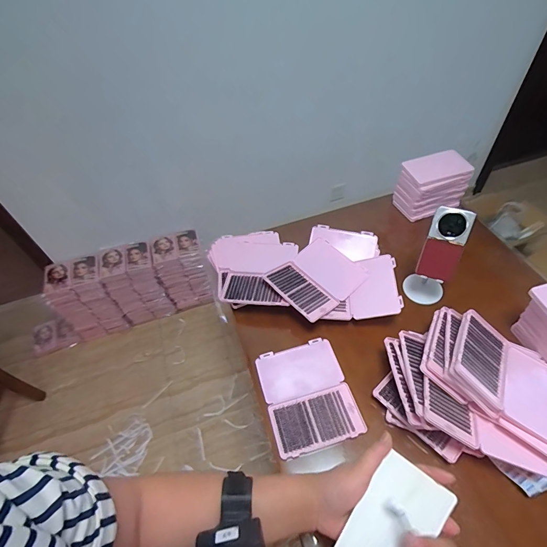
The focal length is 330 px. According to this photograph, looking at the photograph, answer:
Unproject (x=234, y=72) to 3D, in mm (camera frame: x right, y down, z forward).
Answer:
(-142, -730, 1204)

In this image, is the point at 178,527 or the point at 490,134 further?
the point at 490,134

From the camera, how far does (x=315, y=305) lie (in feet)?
2.656

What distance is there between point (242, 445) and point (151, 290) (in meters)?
0.874

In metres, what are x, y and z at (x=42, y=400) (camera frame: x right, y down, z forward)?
(-1.180, 0.648, 1.691)

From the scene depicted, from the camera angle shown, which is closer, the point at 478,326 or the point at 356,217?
the point at 478,326

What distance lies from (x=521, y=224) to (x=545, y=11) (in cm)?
100.5

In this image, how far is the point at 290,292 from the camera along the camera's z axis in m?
0.832

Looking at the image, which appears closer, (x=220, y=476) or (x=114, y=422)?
(x=220, y=476)

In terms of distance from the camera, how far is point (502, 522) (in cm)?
56.2

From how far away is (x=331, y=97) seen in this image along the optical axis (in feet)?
5.277

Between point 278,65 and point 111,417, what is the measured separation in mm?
1746

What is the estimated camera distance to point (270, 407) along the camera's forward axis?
0.712 metres

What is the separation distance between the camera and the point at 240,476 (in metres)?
0.414

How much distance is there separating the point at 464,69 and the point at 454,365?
5.811 ft

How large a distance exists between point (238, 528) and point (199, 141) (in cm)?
127.2

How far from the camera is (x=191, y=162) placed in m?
1.401

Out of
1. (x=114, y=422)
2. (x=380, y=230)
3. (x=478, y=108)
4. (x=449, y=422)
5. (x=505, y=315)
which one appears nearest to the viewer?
(x=449, y=422)

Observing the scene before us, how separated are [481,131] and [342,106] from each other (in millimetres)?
913

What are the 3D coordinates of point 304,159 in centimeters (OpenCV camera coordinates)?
(16.6, -61.8, 179.0)

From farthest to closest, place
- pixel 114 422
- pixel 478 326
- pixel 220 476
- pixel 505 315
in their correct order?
pixel 114 422
pixel 505 315
pixel 478 326
pixel 220 476

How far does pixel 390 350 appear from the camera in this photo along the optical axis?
70.5cm

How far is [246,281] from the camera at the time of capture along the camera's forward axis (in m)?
0.888
